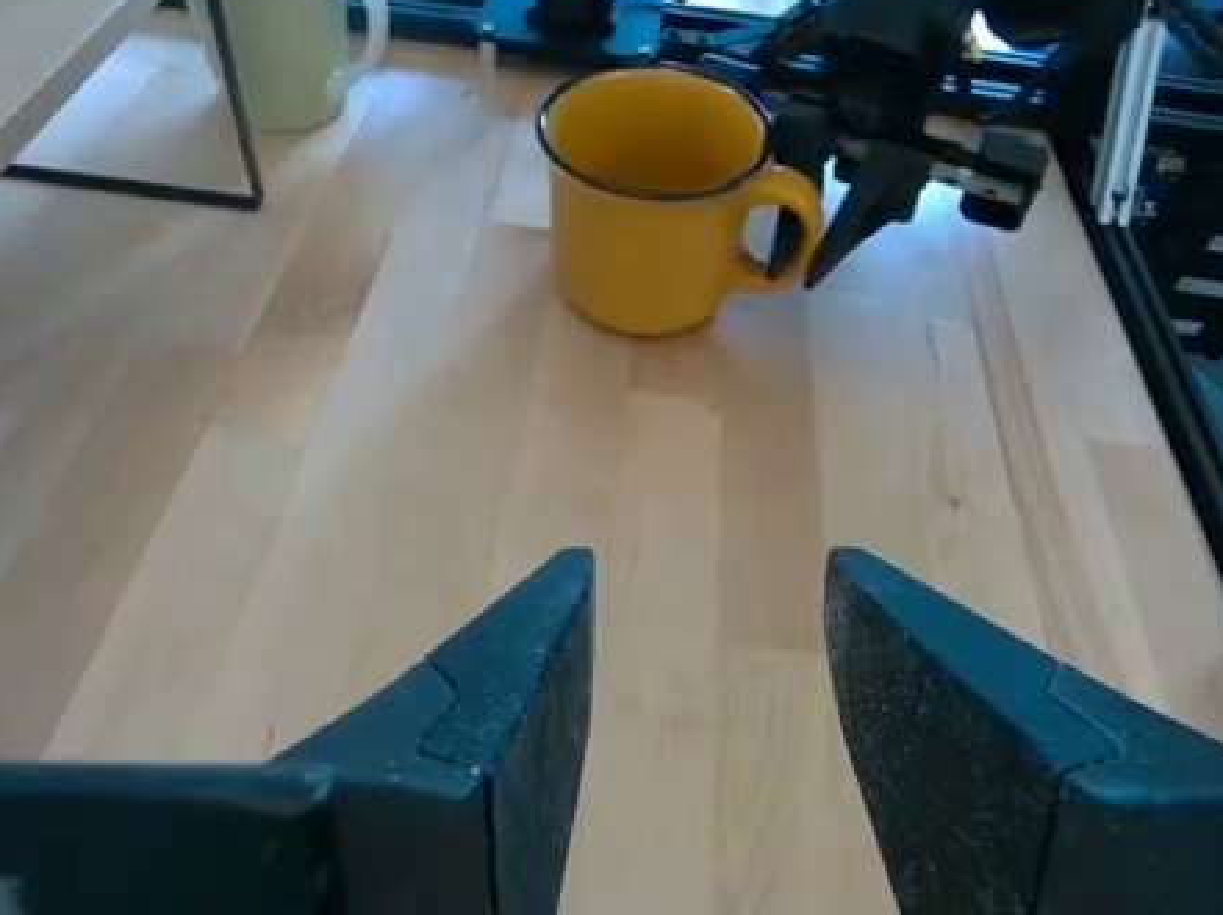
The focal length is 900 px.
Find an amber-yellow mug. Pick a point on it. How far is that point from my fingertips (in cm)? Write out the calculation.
Where the fingertips would meet: pixel (706, 582), depth: about 11.0 cm
Amber-yellow mug: pixel (655, 134), depth: about 47.7 cm
Ahead = object depth - fingertip depth = 47.7 - 11.0 = 36.7 cm
Right of the fingertips: about 0.7 cm
Down from the fingertips: about -17.4 cm
Straight-line distance = sqrt(ahead^2 + right^2 + down^2) = sqrt(36.7^2 + 0.7^2 + (-17.4)^2) = 40.6 cm
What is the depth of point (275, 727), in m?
0.330
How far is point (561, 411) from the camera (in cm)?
44.0
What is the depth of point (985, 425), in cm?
46.3
